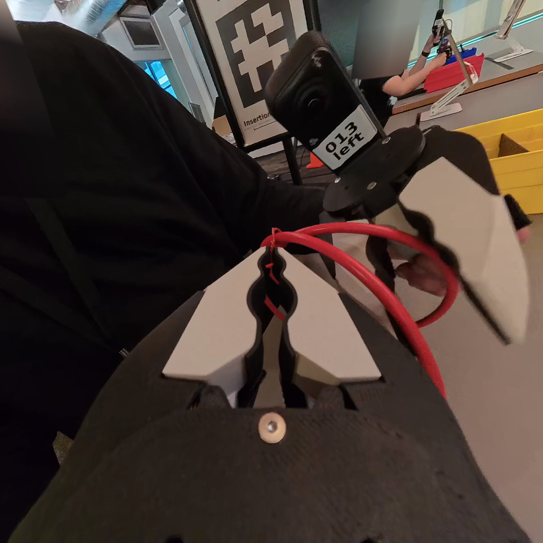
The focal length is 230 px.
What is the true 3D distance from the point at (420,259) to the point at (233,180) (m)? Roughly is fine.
Approx. 0.32 m
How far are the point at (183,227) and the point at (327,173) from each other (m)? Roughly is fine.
Approx. 3.23 m
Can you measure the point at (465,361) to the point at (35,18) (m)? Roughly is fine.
Approx. 5.20 m
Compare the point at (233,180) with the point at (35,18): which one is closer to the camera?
The point at (233,180)
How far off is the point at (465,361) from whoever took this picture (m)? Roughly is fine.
Approx. 0.23 m
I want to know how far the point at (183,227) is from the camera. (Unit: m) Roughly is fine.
Approx. 0.32 m
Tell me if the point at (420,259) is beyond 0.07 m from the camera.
Yes
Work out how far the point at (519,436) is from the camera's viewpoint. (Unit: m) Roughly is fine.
Approx. 0.18 m
